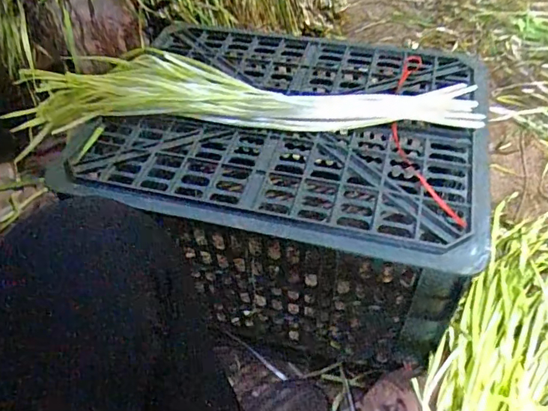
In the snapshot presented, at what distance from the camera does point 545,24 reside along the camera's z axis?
1.281 metres

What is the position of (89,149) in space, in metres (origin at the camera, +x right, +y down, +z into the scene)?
(-0.223, -0.067, 0.575)

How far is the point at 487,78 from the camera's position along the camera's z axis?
1162 mm

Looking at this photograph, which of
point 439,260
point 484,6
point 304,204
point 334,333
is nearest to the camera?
point 439,260

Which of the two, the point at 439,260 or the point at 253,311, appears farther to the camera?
the point at 253,311

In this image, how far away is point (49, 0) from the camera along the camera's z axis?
767 millimetres

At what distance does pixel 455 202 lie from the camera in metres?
0.503

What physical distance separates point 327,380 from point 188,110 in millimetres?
419

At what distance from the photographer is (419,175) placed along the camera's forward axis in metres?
0.524

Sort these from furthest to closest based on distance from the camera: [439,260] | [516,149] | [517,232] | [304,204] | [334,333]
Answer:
1. [516,149]
2. [517,232]
3. [334,333]
4. [304,204]
5. [439,260]

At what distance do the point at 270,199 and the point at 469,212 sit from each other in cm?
20.9

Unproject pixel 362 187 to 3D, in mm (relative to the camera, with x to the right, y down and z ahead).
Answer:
(97, -19, 518)

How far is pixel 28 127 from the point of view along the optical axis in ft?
2.295

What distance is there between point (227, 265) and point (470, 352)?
0.363 meters

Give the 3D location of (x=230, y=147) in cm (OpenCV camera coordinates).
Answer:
(-5.3, -7.0, 57.2)

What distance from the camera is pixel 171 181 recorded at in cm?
54.0

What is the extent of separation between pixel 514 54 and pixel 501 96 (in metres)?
0.184

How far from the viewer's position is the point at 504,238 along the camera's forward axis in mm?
822

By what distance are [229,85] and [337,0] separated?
0.838m

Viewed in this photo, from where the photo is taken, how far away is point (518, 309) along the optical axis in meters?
0.725

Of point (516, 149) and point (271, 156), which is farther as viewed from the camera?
point (516, 149)

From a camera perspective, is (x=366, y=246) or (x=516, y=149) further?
(x=516, y=149)

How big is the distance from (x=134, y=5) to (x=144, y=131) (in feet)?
1.129
